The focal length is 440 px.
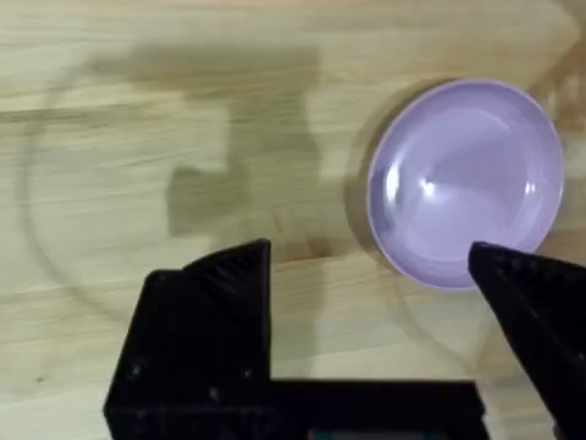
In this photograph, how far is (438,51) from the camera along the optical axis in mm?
374

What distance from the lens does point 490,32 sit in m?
0.380

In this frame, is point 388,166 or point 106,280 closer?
point 106,280

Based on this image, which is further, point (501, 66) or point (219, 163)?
point (501, 66)

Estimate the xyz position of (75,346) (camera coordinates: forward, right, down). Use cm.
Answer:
(35.4, -17.8, 10.3)

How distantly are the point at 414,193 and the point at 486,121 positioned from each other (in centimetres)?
8.7

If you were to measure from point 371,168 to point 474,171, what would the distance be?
9.8 cm

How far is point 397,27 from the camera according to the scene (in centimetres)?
36.3

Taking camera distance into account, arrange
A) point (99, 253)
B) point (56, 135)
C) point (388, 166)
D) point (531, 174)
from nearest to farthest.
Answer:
point (56, 135), point (99, 253), point (388, 166), point (531, 174)

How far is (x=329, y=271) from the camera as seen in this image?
38.8 cm

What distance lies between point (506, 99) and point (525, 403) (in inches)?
11.94

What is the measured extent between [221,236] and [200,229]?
1.8 centimetres

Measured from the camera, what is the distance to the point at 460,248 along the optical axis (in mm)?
406

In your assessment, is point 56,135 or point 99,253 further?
point 99,253

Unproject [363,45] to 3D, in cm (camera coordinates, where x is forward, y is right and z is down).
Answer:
(36.0, 5.6, -13.9)

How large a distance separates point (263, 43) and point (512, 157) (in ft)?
0.779

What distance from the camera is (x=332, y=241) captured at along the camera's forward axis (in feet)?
1.258

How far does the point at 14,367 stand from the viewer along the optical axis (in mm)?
347

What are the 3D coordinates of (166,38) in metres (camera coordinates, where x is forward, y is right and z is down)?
(0.328, -0.094, -0.135)

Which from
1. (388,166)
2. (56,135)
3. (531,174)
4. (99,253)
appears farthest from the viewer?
(531,174)

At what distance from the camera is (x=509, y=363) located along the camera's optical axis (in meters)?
0.446

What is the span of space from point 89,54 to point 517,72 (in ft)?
1.138

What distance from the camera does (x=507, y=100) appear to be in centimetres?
37.8
